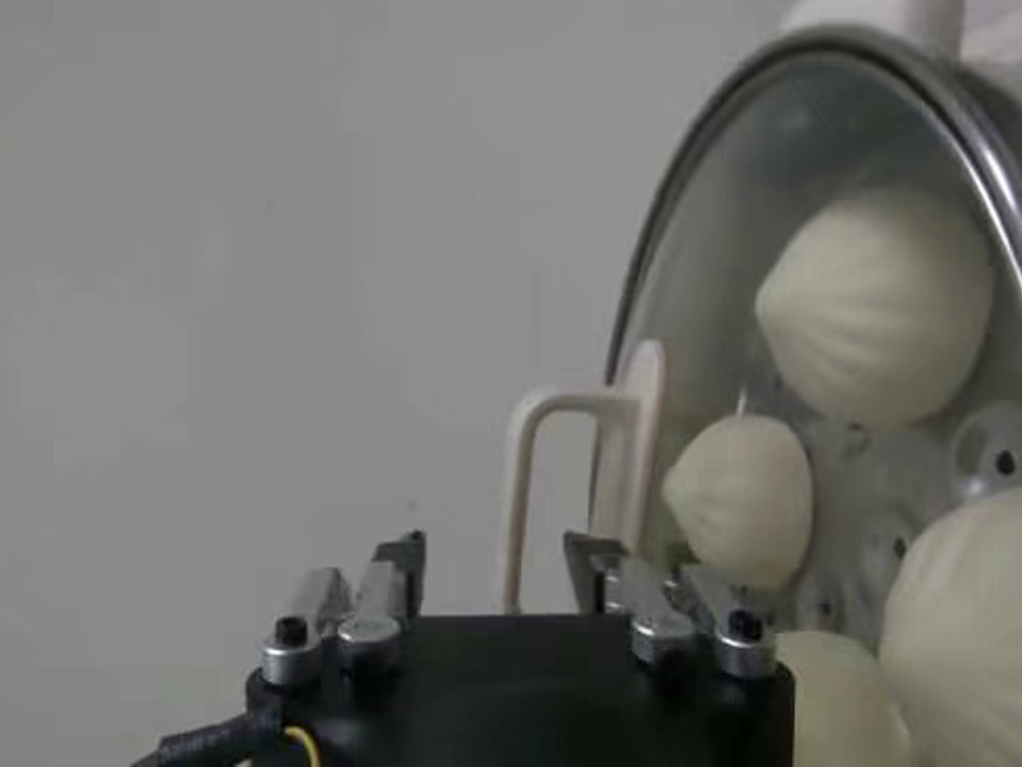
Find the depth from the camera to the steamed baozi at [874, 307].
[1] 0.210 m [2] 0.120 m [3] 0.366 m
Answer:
1
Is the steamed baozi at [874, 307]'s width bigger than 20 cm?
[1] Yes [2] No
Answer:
2
